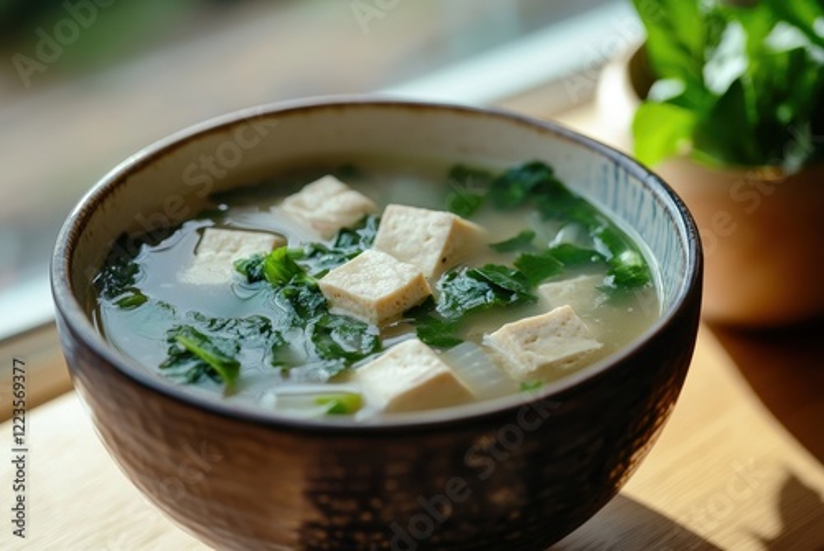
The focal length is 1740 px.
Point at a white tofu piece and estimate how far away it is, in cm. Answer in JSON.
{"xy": [543, 342], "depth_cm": 39.4}
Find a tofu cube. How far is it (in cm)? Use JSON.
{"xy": [411, 380], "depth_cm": 37.5}
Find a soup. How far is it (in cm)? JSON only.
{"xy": [379, 291], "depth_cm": 40.7}
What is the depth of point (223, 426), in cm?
34.2
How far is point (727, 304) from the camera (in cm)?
50.7
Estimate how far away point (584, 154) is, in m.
0.448
